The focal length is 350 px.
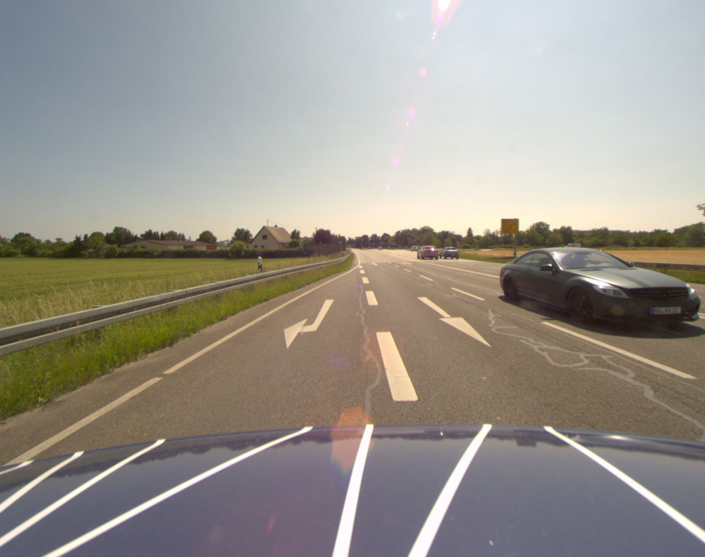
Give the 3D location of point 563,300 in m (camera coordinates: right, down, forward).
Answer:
(4.34, 0.45, 6.96)

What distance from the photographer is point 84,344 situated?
205 inches

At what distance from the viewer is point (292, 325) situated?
26.0ft

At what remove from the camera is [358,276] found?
66.9ft

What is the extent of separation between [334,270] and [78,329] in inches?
661

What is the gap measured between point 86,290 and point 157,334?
20.0 m

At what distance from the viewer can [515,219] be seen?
4060 centimetres

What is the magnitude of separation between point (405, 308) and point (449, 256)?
34323 mm

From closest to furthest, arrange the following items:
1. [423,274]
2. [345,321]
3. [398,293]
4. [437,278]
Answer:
[345,321] < [398,293] < [437,278] < [423,274]

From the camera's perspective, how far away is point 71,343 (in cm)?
474

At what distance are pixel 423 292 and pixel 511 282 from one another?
386 cm

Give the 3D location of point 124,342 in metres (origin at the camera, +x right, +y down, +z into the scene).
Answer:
(-3.42, 0.94, 5.55)

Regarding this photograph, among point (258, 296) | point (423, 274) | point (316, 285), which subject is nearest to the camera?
point (258, 296)

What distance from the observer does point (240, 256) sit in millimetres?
76407

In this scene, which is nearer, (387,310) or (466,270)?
(387,310)

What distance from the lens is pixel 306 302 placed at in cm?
1116

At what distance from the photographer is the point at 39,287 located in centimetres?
2379

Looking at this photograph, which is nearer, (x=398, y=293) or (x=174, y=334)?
(x=174, y=334)

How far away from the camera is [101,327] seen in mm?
5567

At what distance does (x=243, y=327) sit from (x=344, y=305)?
323 centimetres

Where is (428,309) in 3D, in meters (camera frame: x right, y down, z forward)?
(2.04, 0.81, 9.23)

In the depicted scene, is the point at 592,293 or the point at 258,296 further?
the point at 258,296

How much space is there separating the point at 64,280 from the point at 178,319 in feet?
87.0
